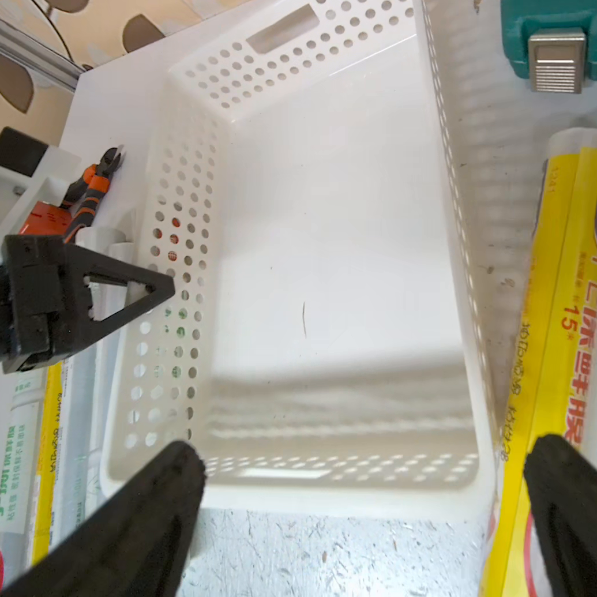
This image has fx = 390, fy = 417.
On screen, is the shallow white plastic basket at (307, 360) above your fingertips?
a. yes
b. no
a
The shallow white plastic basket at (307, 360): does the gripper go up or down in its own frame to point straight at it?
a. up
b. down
b
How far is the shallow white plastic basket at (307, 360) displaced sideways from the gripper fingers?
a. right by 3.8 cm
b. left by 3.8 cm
b
